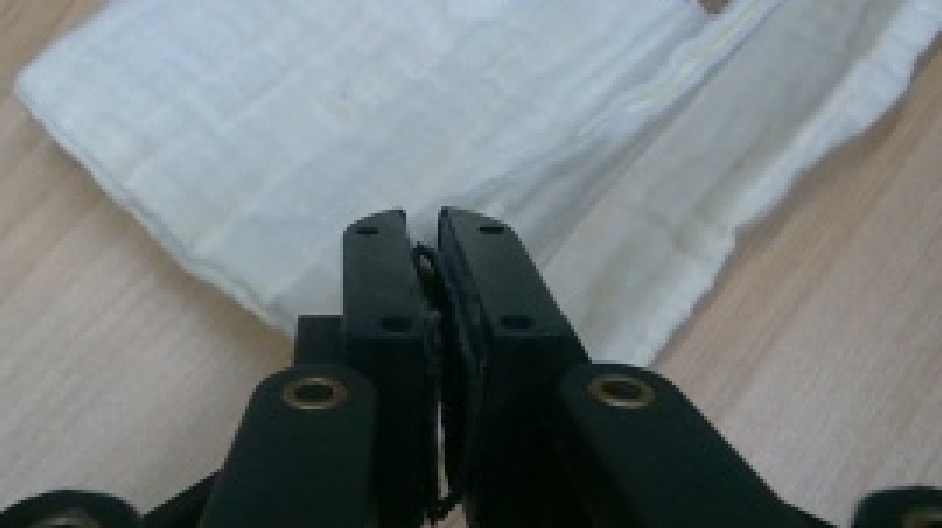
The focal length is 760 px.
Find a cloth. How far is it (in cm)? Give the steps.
Pixel: (327, 75)
Endpoints: (33, 115), (880, 115)
Size in the image = 880 − 33 = 847 px
Actual size ≈ 18.6 cm
Depth = focal length × actual size / size in the image = 760 × 18.6 / 847 = 16.7 cm
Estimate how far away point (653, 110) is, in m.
0.17
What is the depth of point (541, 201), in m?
0.16
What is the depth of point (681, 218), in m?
0.16
